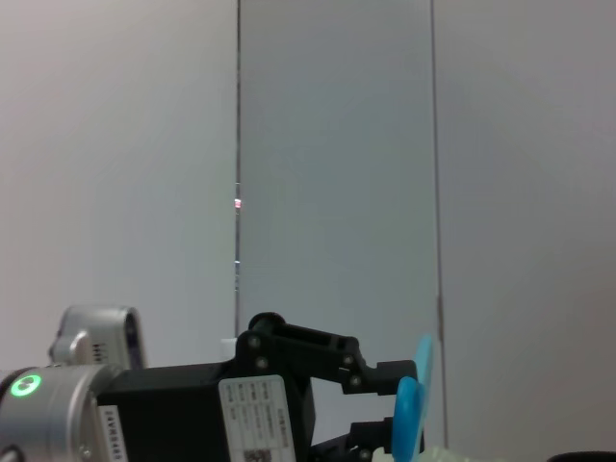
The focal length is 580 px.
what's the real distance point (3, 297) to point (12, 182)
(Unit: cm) 14.3
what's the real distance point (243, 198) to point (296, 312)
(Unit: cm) 22.0
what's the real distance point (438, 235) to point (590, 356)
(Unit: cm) 19.2
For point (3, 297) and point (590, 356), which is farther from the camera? point (3, 297)
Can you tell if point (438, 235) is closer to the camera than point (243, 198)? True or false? true
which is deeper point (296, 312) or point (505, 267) point (296, 312)
